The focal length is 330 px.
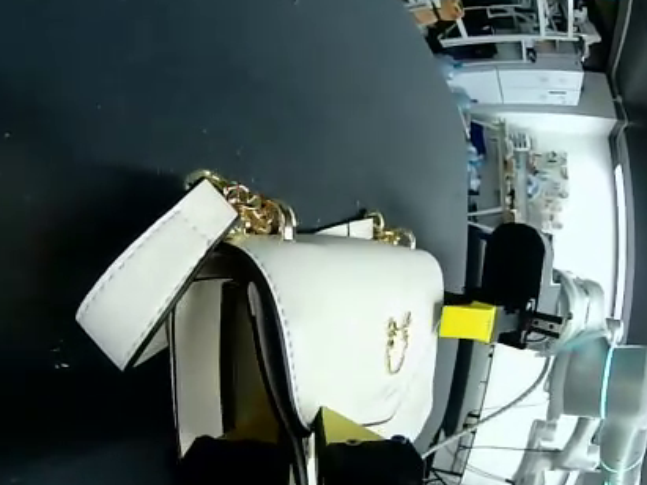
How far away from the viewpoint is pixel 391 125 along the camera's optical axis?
30.4 centimetres

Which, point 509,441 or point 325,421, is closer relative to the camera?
point 325,421

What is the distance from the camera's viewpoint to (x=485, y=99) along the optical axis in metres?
3.480

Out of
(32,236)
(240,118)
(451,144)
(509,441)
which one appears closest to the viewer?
(32,236)

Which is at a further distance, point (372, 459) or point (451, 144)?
point (451, 144)

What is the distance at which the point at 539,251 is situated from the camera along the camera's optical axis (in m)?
0.268

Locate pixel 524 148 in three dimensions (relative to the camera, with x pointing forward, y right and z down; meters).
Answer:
(3.948, 2.814, -1.408)

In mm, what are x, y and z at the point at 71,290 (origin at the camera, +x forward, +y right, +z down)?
(82, -78, 12)

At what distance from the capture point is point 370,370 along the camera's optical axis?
0.465 feet

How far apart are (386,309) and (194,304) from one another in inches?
3.53

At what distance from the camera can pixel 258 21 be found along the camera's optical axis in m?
0.153

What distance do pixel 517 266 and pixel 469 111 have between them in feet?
13.690

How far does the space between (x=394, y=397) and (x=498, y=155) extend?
181.93 inches

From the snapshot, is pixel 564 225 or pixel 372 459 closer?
pixel 372 459

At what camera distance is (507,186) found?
385.2 centimetres

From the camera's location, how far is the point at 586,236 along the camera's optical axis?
3479mm

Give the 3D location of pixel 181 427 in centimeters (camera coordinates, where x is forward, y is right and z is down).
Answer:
(10.5, -5.4, 6.9)

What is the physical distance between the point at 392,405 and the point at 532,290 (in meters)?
0.191

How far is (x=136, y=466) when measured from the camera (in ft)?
0.301

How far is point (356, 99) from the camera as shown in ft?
0.802

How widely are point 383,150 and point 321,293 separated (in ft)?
0.666

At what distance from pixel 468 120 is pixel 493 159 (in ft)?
2.125

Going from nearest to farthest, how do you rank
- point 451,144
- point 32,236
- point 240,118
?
point 32,236 → point 240,118 → point 451,144
